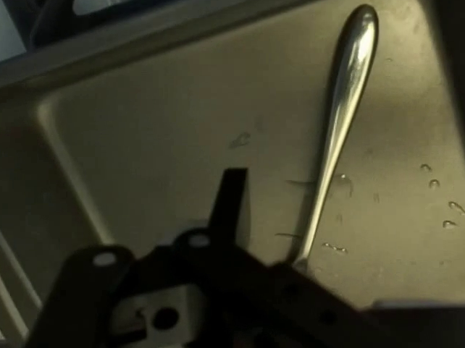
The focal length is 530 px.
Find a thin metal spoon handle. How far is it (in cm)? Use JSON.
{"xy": [361, 30], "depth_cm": 22.8}
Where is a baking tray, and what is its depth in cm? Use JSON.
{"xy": [84, 139], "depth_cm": 24.0}
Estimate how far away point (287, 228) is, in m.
0.259
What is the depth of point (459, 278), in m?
0.270
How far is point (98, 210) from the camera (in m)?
0.251
